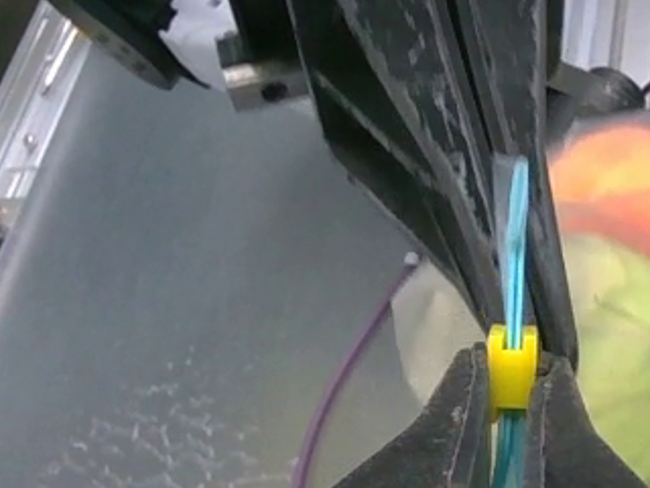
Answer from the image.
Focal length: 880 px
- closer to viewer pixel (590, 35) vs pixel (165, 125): pixel (590, 35)
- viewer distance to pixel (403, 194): 190 millimetres
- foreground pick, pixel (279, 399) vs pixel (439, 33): pixel (439, 33)
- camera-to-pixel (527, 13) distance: 153 millimetres
